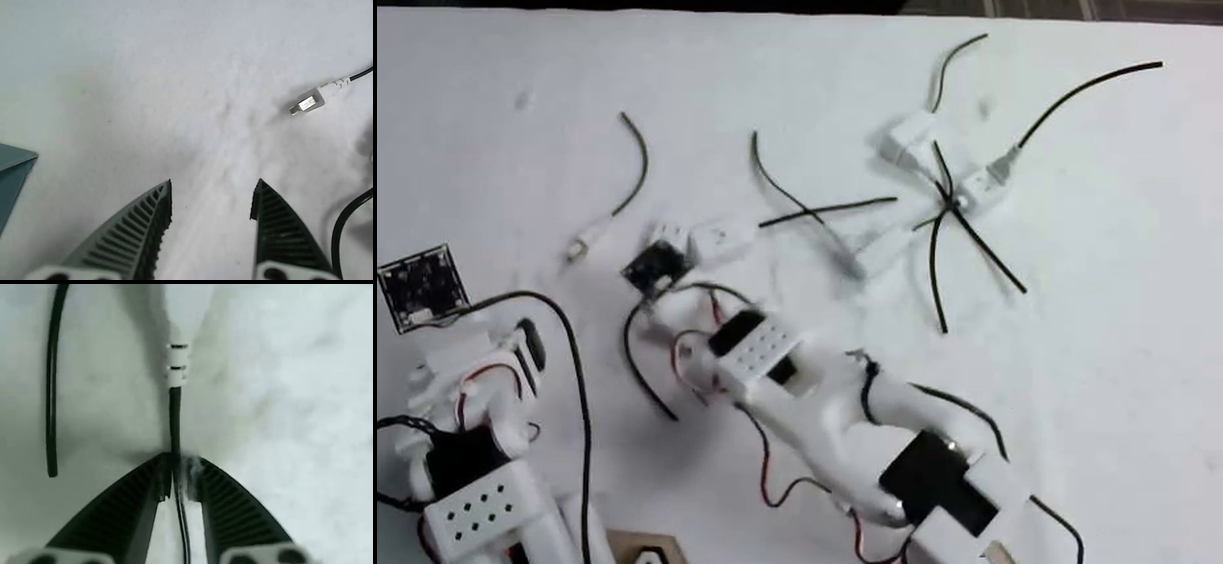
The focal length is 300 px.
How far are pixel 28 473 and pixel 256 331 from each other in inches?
4.51

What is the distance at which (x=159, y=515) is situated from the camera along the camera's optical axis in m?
0.142

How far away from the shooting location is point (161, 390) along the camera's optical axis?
125 millimetres

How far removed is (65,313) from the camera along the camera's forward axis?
0.376 feet

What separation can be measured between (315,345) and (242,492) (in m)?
0.065

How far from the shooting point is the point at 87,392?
123 millimetres

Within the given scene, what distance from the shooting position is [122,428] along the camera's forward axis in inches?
5.05

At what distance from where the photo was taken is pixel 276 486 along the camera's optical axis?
0.138 metres

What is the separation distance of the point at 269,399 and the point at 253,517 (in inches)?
2.05

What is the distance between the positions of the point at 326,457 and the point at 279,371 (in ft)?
0.145

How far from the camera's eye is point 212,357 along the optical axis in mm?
121

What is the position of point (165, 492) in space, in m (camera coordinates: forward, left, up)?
(0.124, 0.009, -0.028)

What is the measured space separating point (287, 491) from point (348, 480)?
2.7 centimetres

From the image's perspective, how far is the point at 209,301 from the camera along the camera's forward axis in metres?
0.114

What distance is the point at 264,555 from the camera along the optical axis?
7.9 cm

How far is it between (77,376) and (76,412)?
15 mm

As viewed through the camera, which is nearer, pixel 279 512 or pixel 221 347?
pixel 221 347

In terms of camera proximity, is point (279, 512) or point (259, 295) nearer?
point (259, 295)

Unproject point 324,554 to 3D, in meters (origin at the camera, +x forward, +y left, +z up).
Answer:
(0.147, -0.066, -0.063)

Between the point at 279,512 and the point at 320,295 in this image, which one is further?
the point at 279,512

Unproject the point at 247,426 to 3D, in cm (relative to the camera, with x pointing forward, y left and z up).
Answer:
(13.0, -2.6, -0.1)
